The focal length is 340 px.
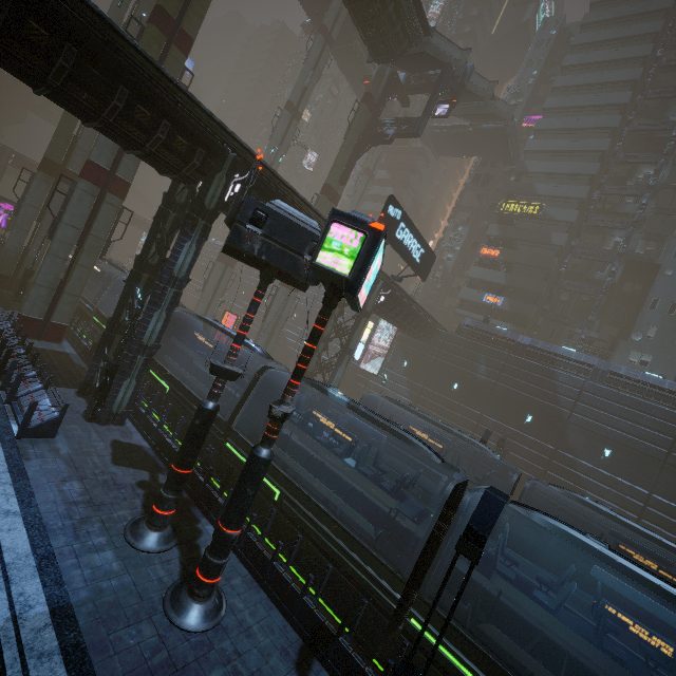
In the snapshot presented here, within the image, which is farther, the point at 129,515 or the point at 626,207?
the point at 626,207

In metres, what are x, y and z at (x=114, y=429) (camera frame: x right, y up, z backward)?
(-8.91, -3.64, -13.48)

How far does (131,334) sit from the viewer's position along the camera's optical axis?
44.7ft

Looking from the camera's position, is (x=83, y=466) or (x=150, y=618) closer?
(x=150, y=618)

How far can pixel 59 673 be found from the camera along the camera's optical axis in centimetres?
564

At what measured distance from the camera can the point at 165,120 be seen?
1111 centimetres

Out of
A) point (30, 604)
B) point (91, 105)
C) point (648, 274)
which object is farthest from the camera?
point (648, 274)

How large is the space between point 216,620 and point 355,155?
3304cm

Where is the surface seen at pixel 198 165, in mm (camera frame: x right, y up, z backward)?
(-5111, 6307, -12344)

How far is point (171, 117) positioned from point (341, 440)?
12.6m

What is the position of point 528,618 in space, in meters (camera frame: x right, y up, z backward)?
(6.93, -10.20, -12.29)

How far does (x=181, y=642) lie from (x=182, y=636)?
131 millimetres

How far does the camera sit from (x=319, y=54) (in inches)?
1468

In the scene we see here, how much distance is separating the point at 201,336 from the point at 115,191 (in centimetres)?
1068

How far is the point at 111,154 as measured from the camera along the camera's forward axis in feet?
60.6

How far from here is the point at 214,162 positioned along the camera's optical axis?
13.3m

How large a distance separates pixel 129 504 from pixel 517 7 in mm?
84677

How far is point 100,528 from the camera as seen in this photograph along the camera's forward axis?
8.72 metres

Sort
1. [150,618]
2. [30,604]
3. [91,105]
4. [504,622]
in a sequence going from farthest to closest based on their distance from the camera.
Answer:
1. [91,105]
2. [504,622]
3. [150,618]
4. [30,604]

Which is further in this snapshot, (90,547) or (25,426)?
(25,426)

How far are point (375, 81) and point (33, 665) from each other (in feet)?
127

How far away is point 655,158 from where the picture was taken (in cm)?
3712

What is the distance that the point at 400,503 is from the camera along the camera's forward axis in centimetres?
1055
